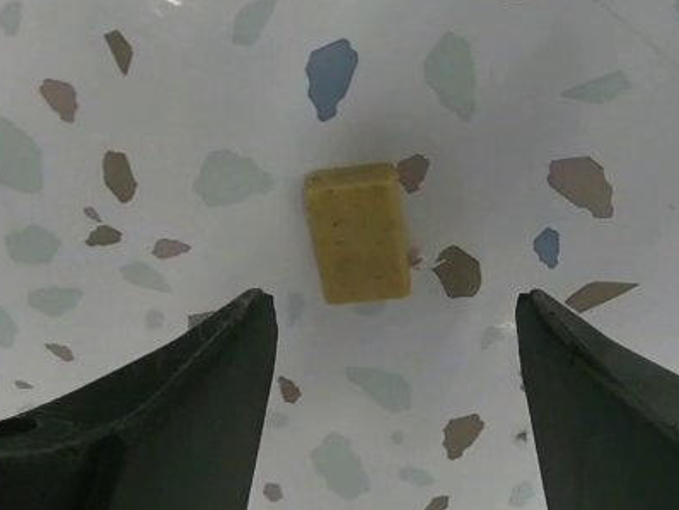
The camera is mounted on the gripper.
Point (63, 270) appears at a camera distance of 0.192 metres.
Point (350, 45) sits 0.151 metres from the camera.
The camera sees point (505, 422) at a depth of 0.199 metres.
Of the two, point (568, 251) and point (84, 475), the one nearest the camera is point (84, 475).
